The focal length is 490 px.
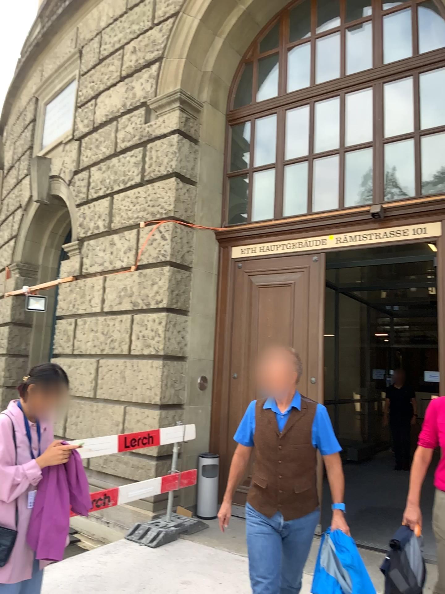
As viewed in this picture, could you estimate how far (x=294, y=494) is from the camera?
264 centimetres

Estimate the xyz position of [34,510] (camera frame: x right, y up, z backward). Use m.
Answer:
(-0.83, -0.95, -2.18)

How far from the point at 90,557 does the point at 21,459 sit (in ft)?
7.59

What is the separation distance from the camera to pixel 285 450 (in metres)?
2.64

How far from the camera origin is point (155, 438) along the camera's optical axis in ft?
14.8

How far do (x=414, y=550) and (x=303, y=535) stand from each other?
612mm

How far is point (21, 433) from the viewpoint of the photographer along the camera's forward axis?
2262 millimetres

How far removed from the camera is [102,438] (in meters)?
4.17

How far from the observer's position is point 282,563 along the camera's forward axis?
8.50ft

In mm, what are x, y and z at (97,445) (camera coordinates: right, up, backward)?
(-1037, -1234, -4059)

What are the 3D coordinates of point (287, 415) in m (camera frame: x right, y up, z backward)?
(0.35, -0.65, -2.69)

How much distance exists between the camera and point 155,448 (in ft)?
14.8

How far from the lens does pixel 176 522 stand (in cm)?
481

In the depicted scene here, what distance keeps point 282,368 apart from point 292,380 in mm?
91

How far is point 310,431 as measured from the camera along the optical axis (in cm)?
268

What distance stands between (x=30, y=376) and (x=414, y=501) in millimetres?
2173
